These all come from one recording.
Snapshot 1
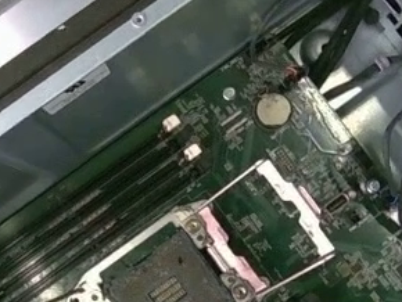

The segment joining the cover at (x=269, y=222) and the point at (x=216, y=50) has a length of 10 centimetres.
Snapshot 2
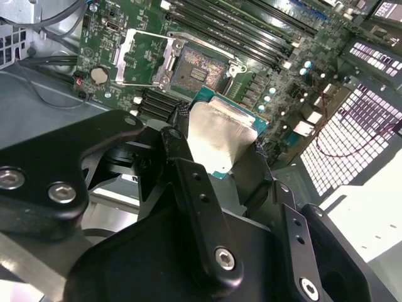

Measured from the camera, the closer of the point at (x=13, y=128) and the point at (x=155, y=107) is the point at (x=13, y=128).
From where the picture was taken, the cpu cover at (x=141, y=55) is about 30 centimetres away.
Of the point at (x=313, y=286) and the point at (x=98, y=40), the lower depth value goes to the point at (x=313, y=286).
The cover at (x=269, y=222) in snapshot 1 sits 32 centimetres from the camera.
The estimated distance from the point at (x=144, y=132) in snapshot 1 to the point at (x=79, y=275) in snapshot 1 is 9 centimetres.
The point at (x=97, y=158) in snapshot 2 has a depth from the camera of 8 centimetres.
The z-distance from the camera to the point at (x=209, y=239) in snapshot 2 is 6 centimetres.
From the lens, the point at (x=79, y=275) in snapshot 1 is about 31 centimetres away.
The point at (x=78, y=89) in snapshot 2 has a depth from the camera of 32 centimetres.
